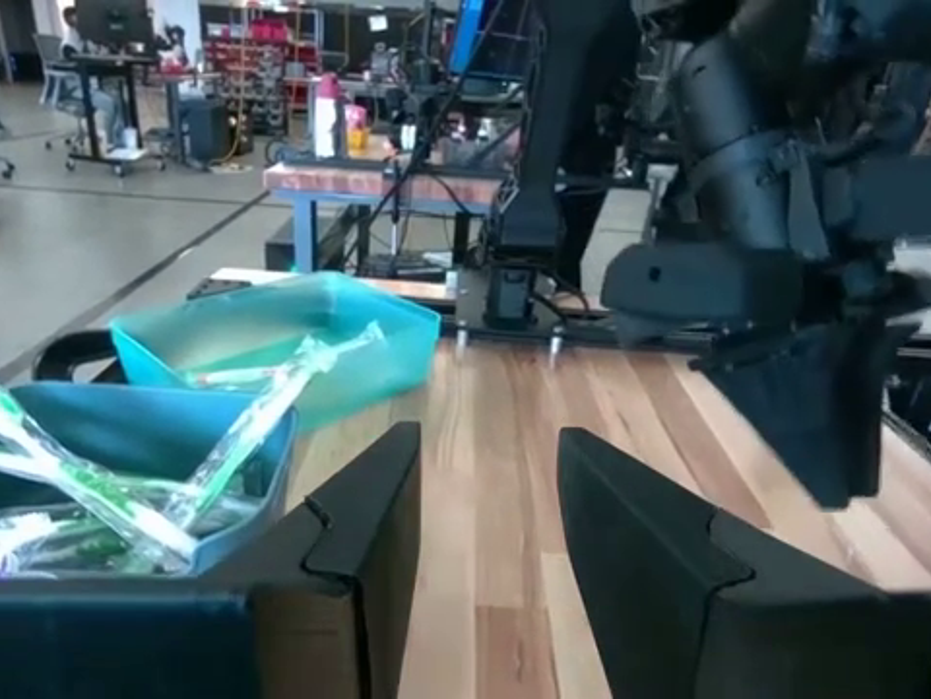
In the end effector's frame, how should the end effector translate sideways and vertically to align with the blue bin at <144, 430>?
8.3 inches to the left, then 5.6 inches down.

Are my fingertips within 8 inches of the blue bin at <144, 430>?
No.

